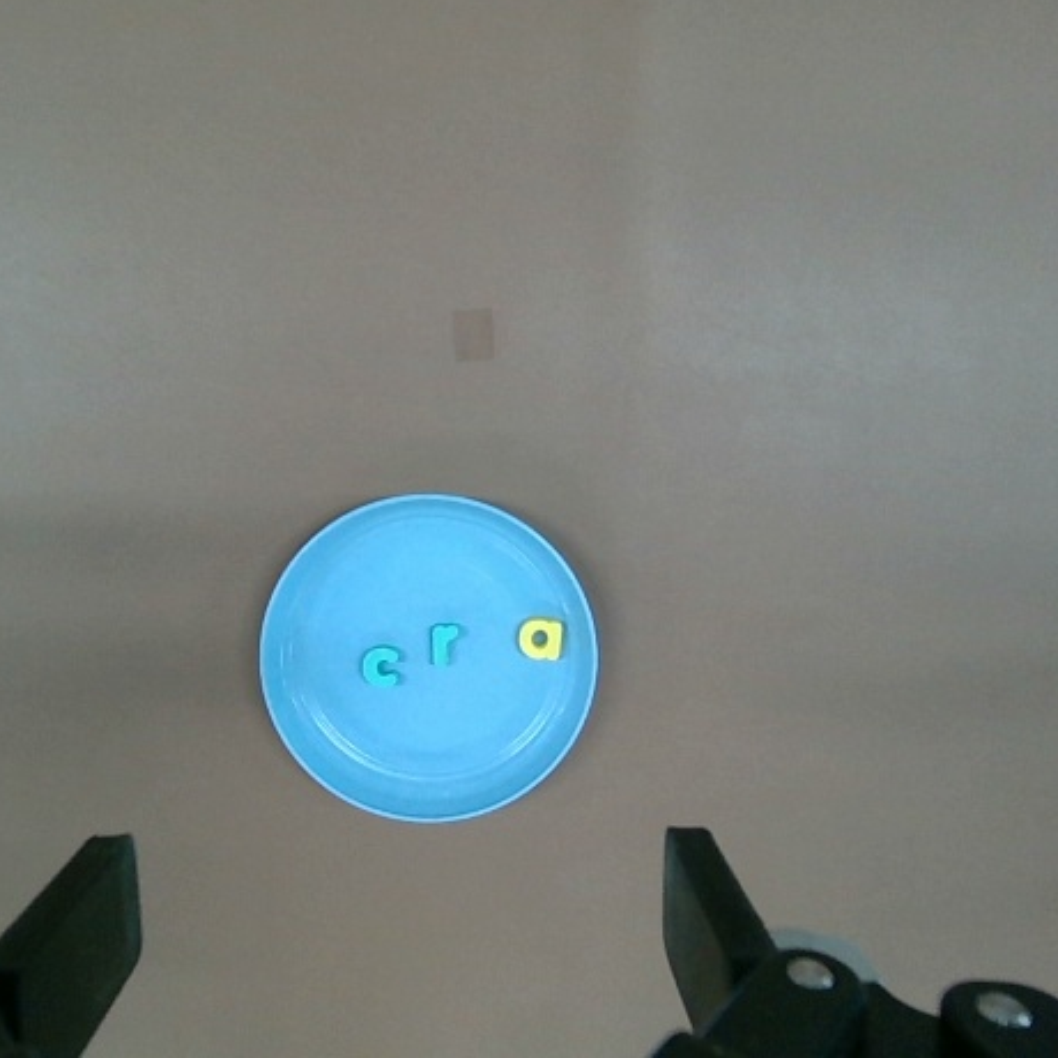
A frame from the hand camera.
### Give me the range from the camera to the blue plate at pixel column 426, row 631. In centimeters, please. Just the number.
54

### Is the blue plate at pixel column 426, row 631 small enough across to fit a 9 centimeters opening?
No.

